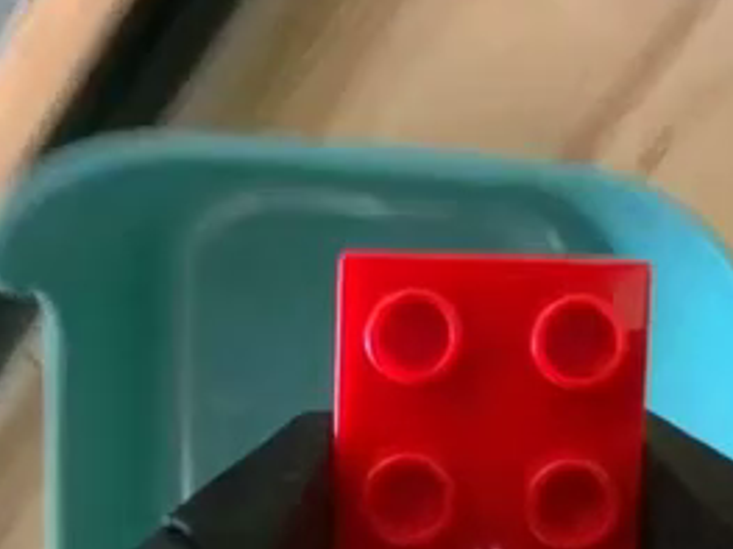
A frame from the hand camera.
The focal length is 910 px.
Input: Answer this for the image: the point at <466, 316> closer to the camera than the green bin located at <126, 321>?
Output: yes
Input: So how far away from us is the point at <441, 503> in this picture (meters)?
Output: roughly 0.090m
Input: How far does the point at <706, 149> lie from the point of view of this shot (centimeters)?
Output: roughly 22.7cm
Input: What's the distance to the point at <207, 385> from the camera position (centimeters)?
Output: roughly 24.9cm
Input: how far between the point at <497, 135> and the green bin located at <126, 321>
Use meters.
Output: roughly 0.107m
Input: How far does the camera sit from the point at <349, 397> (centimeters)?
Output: roughly 9.1cm
